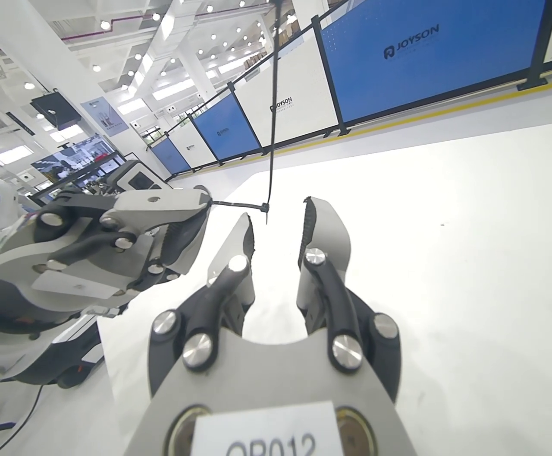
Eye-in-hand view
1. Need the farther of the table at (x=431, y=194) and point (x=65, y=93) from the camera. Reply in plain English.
Point (x=65, y=93) lies farther out.
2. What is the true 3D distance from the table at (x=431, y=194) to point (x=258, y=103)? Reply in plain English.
Close to 2.93 meters.
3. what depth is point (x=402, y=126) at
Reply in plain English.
Estimated at 1.80 meters.
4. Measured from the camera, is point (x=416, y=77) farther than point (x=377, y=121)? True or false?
False.
